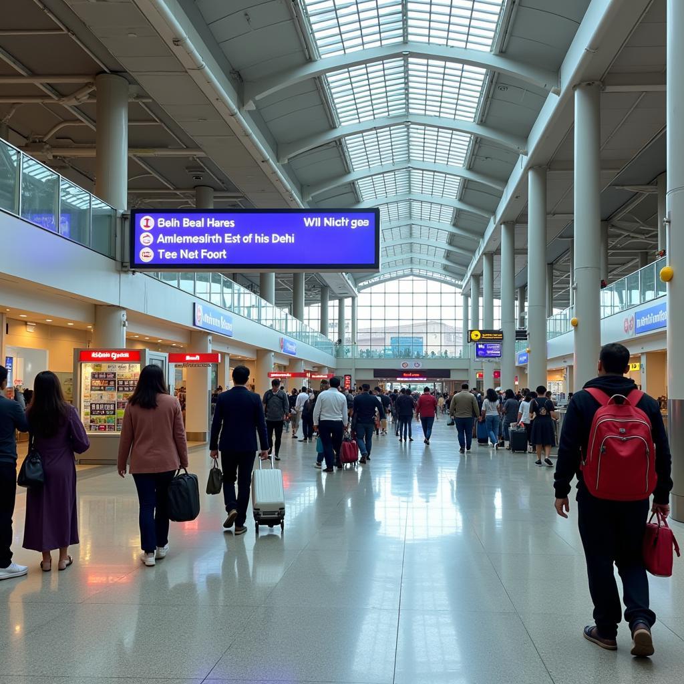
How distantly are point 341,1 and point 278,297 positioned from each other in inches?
1914

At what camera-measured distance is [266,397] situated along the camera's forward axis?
15094mm

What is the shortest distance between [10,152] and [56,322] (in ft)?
22.5

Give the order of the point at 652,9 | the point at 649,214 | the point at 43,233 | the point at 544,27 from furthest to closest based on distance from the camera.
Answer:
the point at 649,214 > the point at 544,27 > the point at 652,9 > the point at 43,233

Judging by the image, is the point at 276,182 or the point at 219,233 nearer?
the point at 219,233

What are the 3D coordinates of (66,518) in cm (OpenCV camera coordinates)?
(-225, 144, 595)

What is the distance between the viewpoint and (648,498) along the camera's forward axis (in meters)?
4.07

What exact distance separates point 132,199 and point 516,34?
1729 cm

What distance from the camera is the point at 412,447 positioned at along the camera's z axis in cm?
1998

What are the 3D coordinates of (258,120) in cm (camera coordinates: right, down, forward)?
(-236, -629, 2067)

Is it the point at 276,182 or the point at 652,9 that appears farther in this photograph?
the point at 276,182

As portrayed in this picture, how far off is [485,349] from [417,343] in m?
36.2

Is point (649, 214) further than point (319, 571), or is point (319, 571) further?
point (649, 214)

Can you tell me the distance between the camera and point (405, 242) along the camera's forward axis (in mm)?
50688

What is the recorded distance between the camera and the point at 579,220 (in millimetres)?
16672

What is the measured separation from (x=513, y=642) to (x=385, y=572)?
1798 mm

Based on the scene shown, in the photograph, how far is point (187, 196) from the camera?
93.2 feet

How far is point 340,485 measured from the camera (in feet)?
37.7

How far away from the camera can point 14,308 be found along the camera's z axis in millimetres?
12703

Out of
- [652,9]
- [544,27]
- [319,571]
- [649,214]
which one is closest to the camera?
[319,571]

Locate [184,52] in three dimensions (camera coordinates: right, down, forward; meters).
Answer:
(-2.88, -5.30, 13.32)

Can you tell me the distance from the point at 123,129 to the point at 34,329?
6194 millimetres

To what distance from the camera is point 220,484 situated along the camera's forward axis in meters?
7.20
